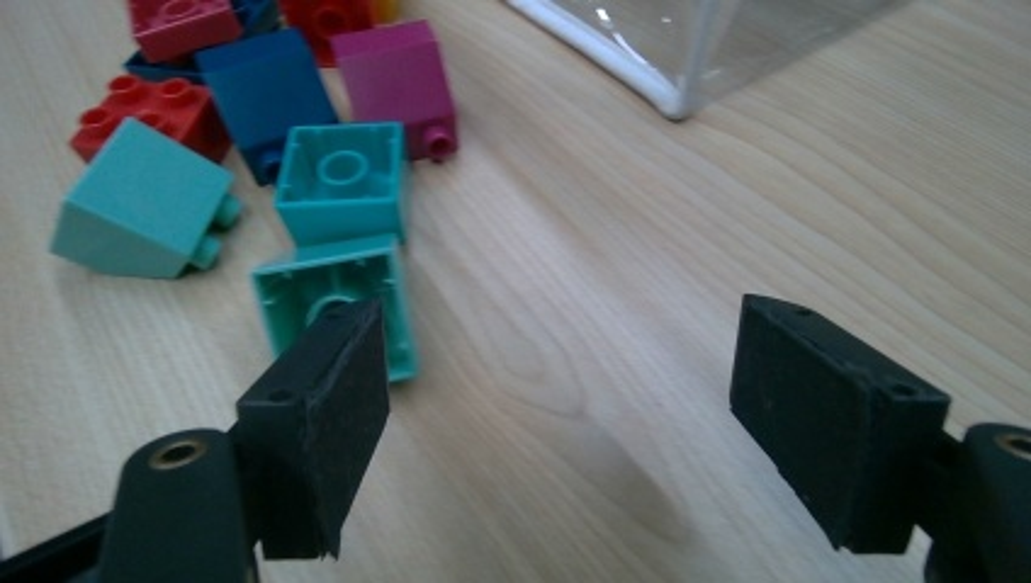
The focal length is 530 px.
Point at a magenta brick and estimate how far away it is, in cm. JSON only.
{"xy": [387, 57], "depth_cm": 16.1}
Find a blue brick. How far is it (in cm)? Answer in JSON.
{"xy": [263, 78], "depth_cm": 15.9}
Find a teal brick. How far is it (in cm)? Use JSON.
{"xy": [149, 200], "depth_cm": 13.8}
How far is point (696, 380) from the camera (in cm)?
13.7
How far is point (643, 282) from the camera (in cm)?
15.3
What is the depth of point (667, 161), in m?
0.180
